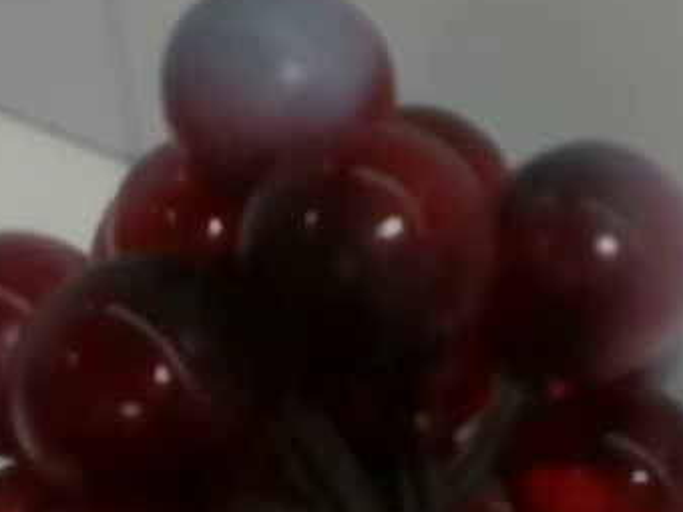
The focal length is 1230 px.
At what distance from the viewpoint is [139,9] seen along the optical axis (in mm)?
505

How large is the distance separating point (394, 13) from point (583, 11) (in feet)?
0.236

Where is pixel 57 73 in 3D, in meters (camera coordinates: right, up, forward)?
(-0.123, 0.078, 0.563)

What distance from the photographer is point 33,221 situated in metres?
0.539

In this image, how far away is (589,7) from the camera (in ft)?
1.260

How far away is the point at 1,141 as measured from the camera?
573 mm

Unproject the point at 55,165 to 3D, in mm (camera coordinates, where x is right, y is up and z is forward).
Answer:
(-125, 39, 563)

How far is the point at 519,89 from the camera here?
1.383ft

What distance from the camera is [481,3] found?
40.7cm

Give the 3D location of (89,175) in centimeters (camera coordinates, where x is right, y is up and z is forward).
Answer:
(-11.0, 3.4, 55.9)

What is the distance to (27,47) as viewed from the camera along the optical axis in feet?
1.848

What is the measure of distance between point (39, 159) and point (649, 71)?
0.291m

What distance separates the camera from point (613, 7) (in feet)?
1.243

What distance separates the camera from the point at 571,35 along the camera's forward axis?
1.294 ft
